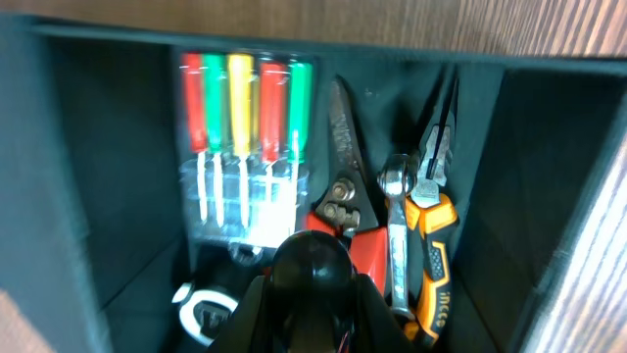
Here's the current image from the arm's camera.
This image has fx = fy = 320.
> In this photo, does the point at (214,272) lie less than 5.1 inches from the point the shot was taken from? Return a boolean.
False
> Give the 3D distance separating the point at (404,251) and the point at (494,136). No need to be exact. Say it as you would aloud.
Three inches.
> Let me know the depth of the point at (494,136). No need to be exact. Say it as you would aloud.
Six inches.
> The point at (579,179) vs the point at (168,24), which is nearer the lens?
The point at (579,179).
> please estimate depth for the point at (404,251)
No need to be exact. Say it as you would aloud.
Seven inches.
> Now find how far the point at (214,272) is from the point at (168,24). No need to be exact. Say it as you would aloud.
Six inches.
